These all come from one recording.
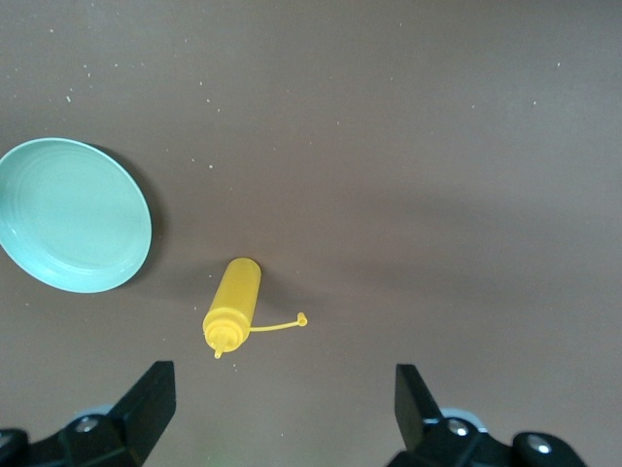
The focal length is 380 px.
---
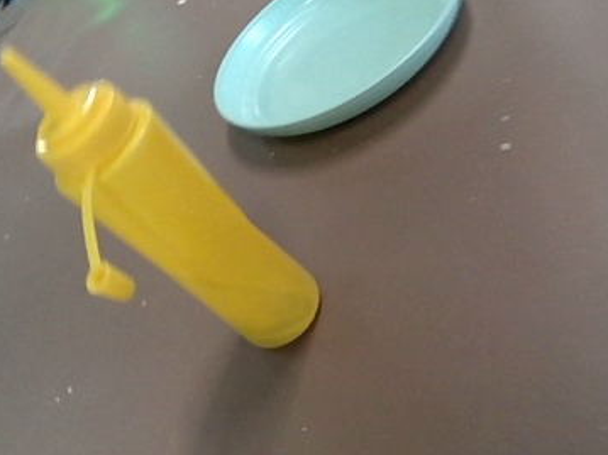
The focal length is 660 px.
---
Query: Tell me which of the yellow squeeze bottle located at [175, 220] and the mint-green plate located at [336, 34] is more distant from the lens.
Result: the mint-green plate
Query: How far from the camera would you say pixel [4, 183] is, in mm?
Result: 678 mm
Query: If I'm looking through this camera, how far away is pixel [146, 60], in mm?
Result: 689 mm
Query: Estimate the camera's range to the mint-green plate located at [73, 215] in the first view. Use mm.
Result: 481 mm
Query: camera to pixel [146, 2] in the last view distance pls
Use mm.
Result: 809 mm
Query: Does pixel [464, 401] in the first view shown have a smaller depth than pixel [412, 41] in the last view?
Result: no
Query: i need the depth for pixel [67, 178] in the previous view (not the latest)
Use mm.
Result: 464 mm
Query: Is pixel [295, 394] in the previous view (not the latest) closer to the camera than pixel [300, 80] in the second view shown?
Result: no
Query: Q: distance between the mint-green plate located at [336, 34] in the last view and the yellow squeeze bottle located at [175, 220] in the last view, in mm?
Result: 298 mm
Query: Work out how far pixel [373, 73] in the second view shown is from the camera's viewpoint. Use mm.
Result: 445 mm
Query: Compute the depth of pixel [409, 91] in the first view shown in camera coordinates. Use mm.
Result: 437 mm
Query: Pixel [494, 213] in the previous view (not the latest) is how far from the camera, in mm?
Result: 485 mm
